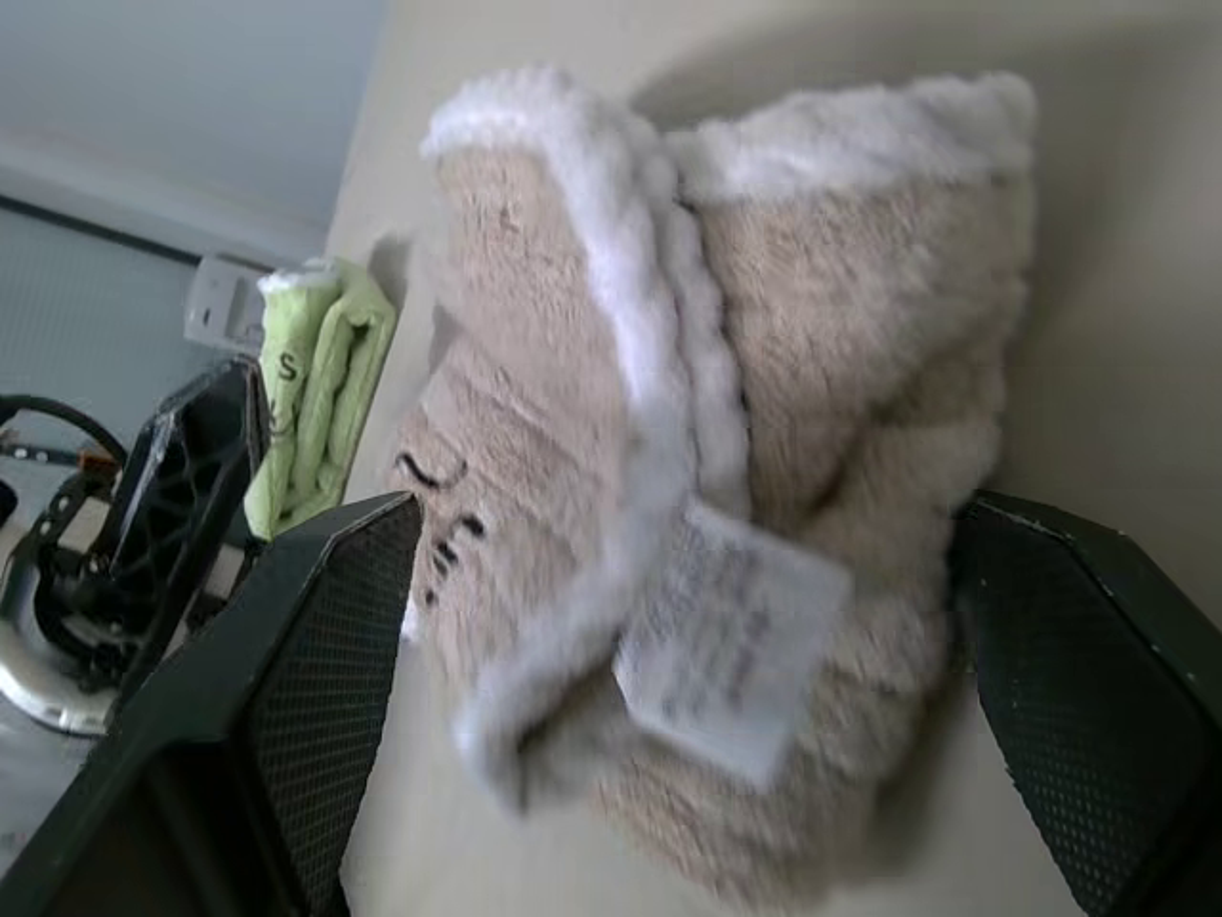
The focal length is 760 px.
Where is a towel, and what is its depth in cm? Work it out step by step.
Position in the image: (764, 423)
Edge pixels: (667, 858), (734, 120)
Apparent size = sqrt((734 - 667)^2 + (858 - 120)^2) = 741 px
Physical size ≈ 8.9 cm
Distance = focal length * physical size / apparent size = 760 * 8.9 / 741 = 9.1 cm
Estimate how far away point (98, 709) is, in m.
0.206
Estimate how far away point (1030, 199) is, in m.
0.079
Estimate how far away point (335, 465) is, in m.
0.389
